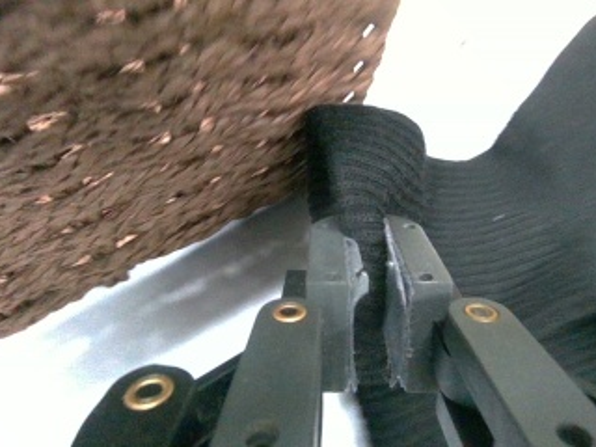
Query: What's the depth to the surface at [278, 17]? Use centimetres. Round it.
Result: 7 cm or so.
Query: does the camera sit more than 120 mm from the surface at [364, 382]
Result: No.
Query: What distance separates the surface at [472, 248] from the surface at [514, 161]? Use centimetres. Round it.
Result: Around 6 cm, point to point.
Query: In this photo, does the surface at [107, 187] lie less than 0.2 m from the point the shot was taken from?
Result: Yes.
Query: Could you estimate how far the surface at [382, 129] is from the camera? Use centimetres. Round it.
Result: The surface at [382, 129] sits about 10 cm away.
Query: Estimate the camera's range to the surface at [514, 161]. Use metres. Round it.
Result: Roughly 0.16 m from the viewpoint.
